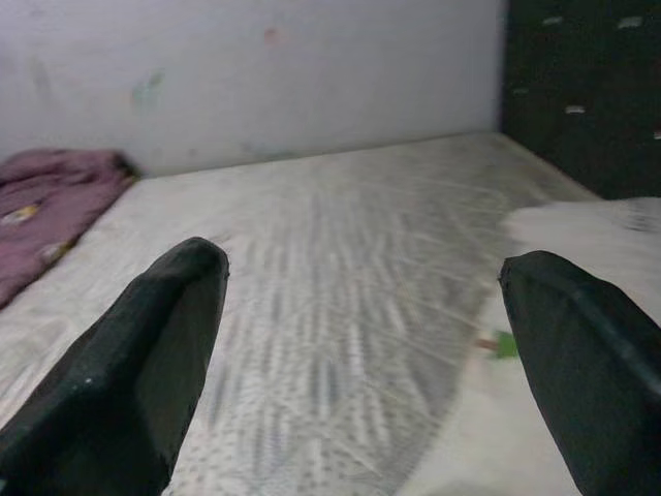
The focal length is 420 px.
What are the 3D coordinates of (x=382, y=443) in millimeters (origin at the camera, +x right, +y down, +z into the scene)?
(62, 233, 491)

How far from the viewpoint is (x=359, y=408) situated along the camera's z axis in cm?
53.6

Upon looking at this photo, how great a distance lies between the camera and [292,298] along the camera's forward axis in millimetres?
749

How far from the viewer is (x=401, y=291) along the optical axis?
728mm

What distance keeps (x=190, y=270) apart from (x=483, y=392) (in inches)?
15.37

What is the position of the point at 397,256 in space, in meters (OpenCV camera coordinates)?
(0.131, 0.026, 0.820)

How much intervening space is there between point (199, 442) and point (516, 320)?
523 millimetres

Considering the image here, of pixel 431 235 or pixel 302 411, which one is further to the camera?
pixel 431 235

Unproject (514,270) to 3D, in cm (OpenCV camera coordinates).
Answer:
(4.3, 0.6, 9.8)

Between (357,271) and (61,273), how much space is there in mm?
668

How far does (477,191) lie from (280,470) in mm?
773

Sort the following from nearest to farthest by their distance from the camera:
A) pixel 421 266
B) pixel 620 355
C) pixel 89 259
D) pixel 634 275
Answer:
pixel 620 355
pixel 634 275
pixel 421 266
pixel 89 259

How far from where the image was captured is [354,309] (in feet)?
2.303

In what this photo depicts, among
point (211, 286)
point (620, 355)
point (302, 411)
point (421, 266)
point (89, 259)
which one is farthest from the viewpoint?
point (89, 259)

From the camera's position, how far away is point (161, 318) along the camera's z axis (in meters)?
0.066

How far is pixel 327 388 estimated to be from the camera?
0.569 metres

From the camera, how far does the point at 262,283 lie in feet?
2.620

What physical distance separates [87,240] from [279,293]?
1.989ft

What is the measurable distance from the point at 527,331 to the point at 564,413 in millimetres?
19

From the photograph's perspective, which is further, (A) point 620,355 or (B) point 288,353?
(B) point 288,353

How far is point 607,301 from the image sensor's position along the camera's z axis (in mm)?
72

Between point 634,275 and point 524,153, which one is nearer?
point 634,275

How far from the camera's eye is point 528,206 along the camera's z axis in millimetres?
922
